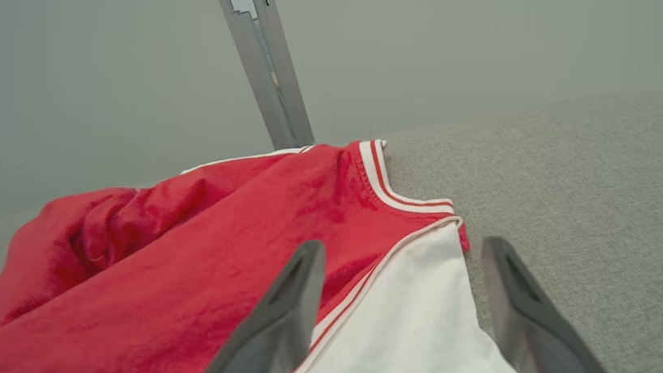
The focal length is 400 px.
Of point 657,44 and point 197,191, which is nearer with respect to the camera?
point 197,191

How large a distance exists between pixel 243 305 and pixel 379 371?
0.079 metres

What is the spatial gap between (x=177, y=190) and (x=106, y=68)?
0.478 meters

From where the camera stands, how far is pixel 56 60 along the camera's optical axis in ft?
2.190

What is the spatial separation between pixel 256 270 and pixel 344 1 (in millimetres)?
536

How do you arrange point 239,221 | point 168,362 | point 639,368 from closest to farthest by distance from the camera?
point 639,368
point 168,362
point 239,221

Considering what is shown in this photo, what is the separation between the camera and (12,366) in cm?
20.2

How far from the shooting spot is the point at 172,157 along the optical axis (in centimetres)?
75.2

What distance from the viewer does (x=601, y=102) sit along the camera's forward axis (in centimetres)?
38.1

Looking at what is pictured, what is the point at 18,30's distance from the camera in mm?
643

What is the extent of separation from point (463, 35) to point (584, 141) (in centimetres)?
40.8

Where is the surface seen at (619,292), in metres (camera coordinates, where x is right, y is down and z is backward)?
(0.147, 0.054, -0.180)

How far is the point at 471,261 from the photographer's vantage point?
0.219 metres

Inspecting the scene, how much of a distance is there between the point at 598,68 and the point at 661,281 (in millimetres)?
659

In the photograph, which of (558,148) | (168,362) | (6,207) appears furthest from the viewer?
(6,207)

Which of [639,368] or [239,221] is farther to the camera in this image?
[239,221]

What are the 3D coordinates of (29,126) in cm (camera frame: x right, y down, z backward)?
(-49.0, -9.6, -71.8)

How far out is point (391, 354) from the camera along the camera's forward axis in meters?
0.165

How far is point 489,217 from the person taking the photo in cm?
24.9

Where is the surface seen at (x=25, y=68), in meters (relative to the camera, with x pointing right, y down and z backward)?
(-0.461, -0.178, -0.672)

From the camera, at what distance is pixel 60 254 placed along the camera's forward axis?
0.254 m
